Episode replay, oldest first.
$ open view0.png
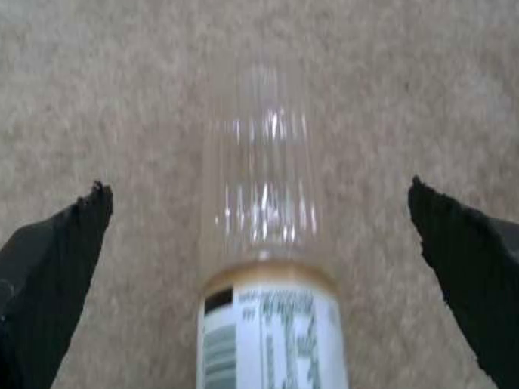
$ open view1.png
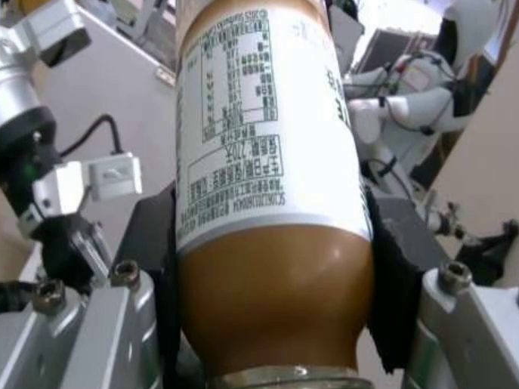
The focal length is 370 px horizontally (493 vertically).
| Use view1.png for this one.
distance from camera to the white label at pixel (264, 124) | 0.097 m |
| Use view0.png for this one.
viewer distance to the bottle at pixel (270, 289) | 0.120 m |
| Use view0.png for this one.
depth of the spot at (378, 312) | 0.175 m |
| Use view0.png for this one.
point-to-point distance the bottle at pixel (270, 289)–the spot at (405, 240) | 0.103 m |
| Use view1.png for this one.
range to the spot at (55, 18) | 0.286 m |
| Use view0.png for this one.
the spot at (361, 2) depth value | 0.270 m |
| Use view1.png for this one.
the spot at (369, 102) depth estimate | 1.280 m |
